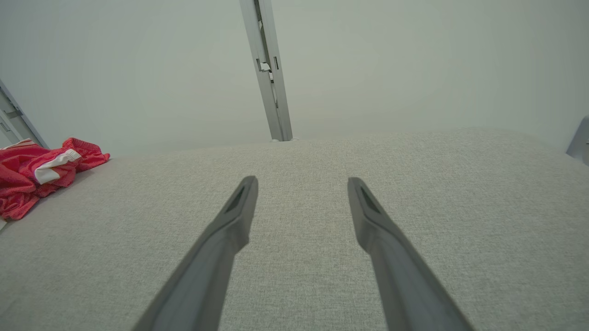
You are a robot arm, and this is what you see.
further back: the surface at <224, 151> or the surface at <297, 16> - The surface at <297, 16>.
distance camera to the surface at <48, 273> - 26 cm.
extra depth of the surface at <265, 45> over the surface at <434, 179> - 36 cm.
the surface at <501, 39> observed depth - 58 cm.
the surface at <128, 122> depth - 81 cm.
the surface at <224, 151> / the surface at <501, 39> distance - 77 cm.
